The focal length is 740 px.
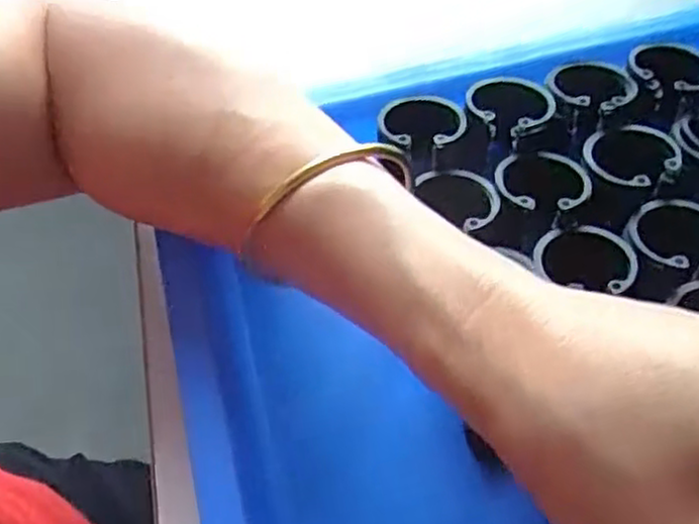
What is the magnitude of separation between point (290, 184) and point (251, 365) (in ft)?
0.301

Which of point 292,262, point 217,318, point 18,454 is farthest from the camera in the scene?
point 18,454

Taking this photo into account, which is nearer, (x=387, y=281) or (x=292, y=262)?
(x=387, y=281)

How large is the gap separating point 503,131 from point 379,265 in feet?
0.445

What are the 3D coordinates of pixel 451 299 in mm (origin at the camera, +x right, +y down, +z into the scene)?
(24, 9, 177)

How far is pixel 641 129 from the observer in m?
0.305

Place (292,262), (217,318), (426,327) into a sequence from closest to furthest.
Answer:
1. (426,327)
2. (292,262)
3. (217,318)

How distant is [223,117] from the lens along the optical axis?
234mm

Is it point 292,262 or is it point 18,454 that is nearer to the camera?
point 292,262

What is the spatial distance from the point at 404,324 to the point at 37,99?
0.518 feet

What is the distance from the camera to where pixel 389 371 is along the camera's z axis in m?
0.279

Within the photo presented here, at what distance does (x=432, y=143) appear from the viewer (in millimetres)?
298

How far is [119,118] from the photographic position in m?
0.245

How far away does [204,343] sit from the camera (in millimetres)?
276

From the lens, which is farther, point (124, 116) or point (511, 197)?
point (511, 197)

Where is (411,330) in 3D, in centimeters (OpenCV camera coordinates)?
(1.5, 1.7, 17.9)

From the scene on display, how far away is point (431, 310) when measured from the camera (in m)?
0.176

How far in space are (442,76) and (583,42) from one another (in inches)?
2.52

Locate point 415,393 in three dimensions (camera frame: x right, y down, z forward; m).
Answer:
(0.025, 0.050, 0.278)

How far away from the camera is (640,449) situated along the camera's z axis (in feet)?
0.468

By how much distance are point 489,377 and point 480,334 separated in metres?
0.010

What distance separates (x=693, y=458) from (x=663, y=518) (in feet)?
0.042

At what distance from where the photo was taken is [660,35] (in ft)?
1.080
